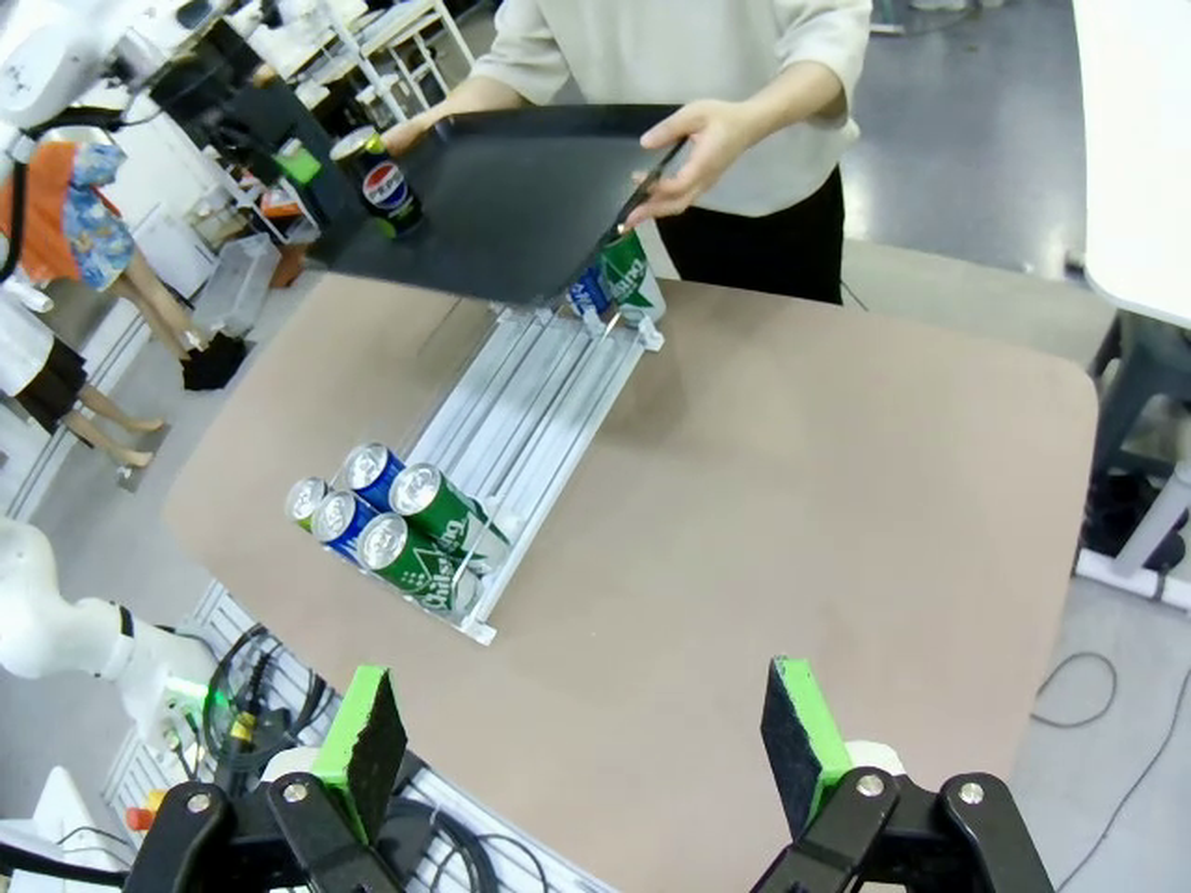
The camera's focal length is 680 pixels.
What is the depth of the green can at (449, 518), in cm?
60.2
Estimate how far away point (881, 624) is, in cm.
50.2
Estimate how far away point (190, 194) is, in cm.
345.8
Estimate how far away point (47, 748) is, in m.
2.12
